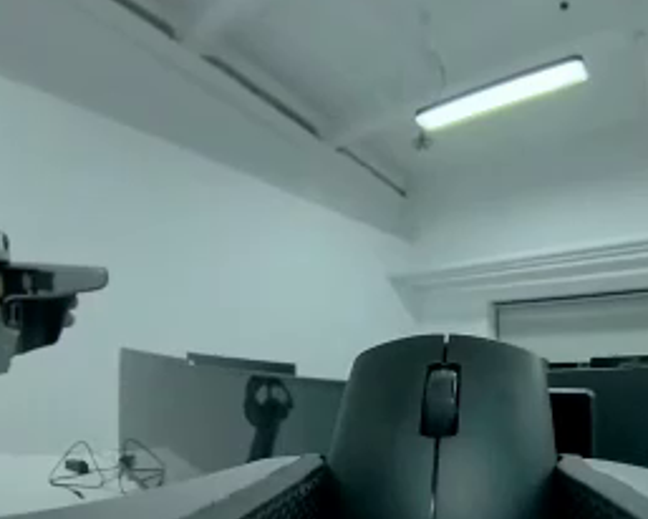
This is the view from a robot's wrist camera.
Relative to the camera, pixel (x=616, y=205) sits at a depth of 2.63 m.
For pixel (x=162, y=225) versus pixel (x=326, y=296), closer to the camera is pixel (x=162, y=225).
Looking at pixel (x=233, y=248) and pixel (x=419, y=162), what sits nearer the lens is pixel (x=233, y=248).
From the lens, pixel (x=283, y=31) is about 2.81 m away.
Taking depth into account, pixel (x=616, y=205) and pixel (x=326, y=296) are 2.70 m apart.
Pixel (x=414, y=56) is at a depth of 2.76 m.
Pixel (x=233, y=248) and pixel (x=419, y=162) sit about 2.41 m from each other.
